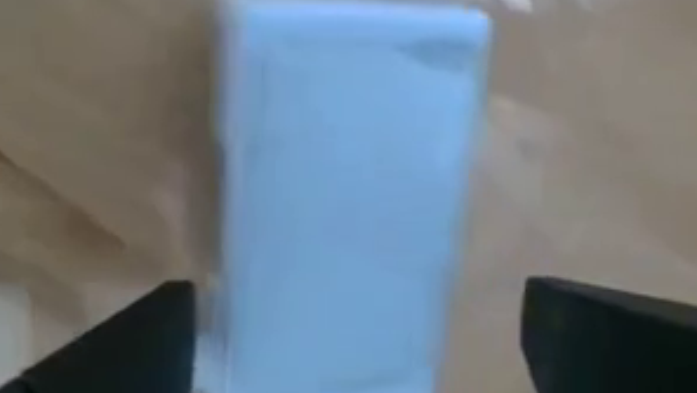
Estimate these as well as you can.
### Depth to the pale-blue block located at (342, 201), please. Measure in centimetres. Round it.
Roughly 11 centimetres.

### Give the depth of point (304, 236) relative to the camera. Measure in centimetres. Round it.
Roughly 11 centimetres.

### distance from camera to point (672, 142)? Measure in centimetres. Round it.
Roughly 15 centimetres.

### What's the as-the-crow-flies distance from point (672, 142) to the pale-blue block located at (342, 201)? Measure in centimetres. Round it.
Roughly 8 centimetres.

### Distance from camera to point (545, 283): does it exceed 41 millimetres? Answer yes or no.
Yes.

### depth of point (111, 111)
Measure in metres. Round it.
Roughly 0.11 metres.

